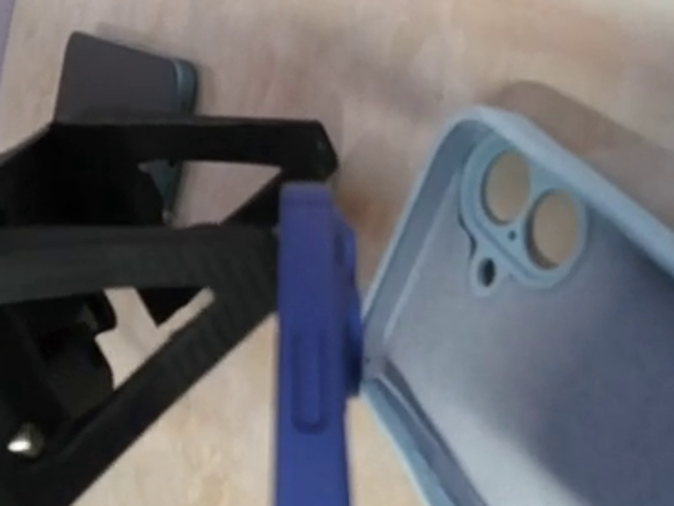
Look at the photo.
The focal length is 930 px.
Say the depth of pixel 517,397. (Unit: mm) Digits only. 190
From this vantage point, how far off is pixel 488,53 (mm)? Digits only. 208
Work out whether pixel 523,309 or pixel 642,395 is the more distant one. pixel 523,309
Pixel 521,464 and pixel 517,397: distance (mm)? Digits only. 14
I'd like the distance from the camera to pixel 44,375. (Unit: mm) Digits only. 188
